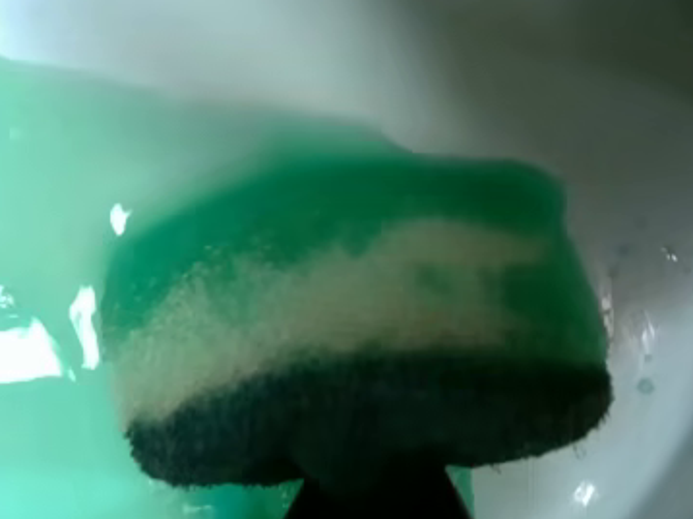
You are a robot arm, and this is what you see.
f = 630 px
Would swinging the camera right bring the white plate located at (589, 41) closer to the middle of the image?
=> Yes
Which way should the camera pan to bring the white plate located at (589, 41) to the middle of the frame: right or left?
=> Right
